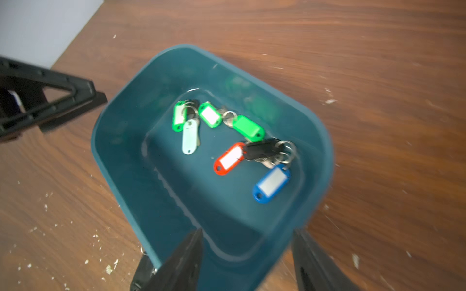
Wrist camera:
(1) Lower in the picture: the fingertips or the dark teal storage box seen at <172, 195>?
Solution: the fingertips
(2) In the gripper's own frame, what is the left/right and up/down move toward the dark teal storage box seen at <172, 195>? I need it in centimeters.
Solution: left by 8.9 centimeters, down by 6.1 centimeters
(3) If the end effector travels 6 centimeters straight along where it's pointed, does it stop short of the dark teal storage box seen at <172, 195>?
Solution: yes
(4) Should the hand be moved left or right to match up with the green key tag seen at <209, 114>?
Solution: left
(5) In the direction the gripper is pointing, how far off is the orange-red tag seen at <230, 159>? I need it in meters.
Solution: about 0.114 meters
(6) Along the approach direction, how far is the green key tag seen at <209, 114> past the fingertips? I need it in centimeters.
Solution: about 16.4 centimeters
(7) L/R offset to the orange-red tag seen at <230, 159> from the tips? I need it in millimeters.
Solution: left by 12 millimeters
